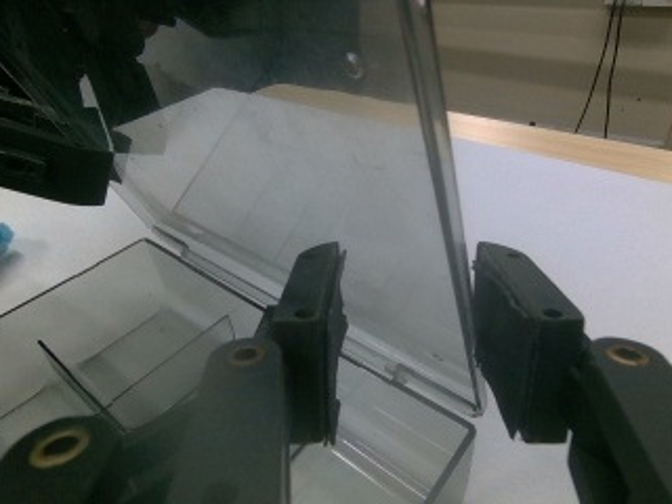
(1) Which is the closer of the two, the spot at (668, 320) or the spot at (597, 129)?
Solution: the spot at (668, 320)
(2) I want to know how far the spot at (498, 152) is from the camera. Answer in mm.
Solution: 354 mm
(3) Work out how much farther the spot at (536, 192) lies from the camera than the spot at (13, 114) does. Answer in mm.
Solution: 102 mm
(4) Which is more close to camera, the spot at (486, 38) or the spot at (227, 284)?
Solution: the spot at (227, 284)
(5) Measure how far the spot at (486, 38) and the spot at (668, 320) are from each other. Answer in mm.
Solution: 1348 mm
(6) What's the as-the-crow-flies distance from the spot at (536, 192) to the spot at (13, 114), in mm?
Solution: 290 mm
